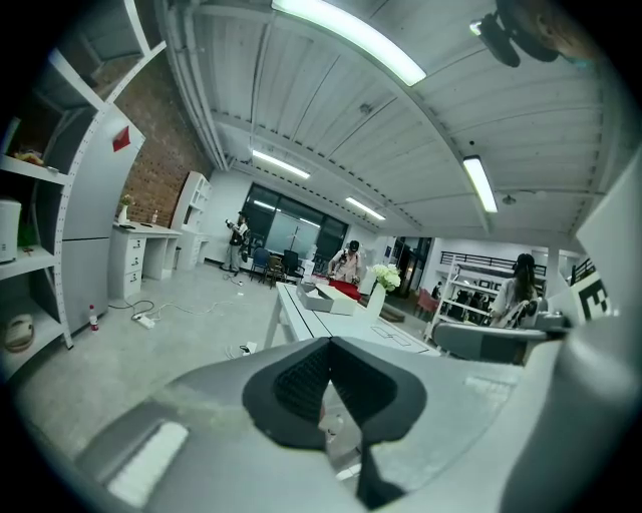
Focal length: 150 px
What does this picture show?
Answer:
A fisheye view from a gripper shows a large indoor workspace with a white table, shelves, desks, and a few people in the background.
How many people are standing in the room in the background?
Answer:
There are three people in the background.
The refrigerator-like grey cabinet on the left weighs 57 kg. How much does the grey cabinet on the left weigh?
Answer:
It weighs 57 kg.
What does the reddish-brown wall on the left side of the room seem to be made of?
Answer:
Brick
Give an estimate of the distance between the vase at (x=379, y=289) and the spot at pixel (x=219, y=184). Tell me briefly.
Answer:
roughly 15.0ft
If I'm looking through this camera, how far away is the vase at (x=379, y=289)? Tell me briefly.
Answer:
About 2.4ft from the camera.
